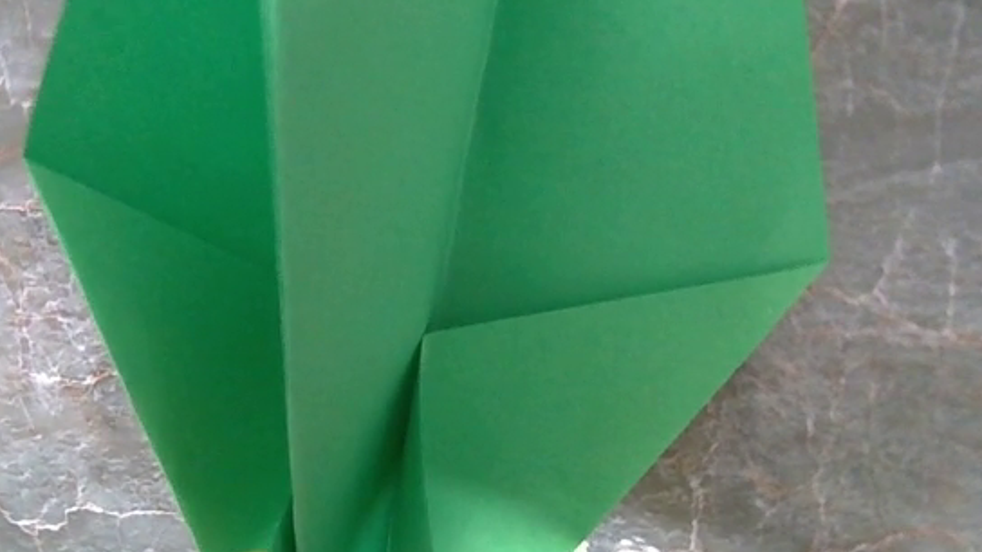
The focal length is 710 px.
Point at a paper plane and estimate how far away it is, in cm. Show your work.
Location: (448, 217)
Opposite edges: (100, 324), (773, 324)
Size in the image = 773 - 100 = 673 px
Physical size ~ 8.9 cm
Distance = focal length * physical size / size in the image = 710 * 8.9 / 673 = 9.4 cm
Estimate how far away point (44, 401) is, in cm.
12.9
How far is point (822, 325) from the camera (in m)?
0.095
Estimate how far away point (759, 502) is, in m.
0.103
